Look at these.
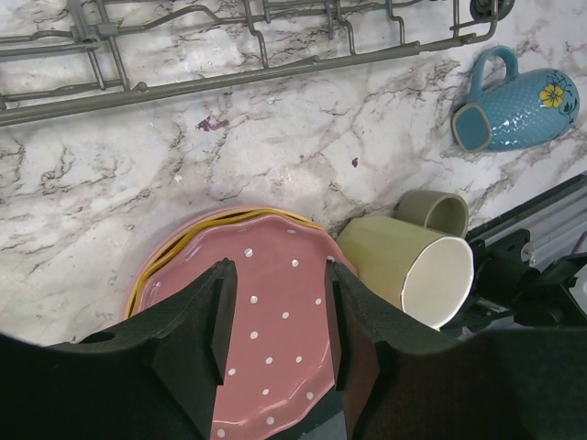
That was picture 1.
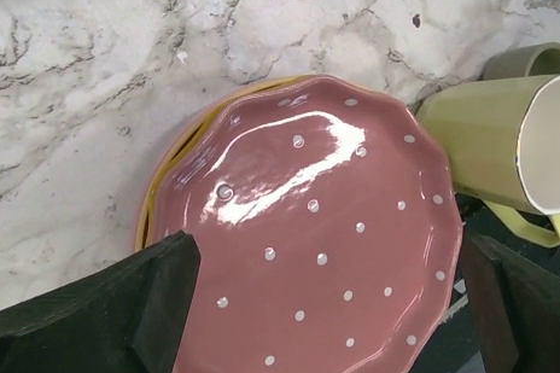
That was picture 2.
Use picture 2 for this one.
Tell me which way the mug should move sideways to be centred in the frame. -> left
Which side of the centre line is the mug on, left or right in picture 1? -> right
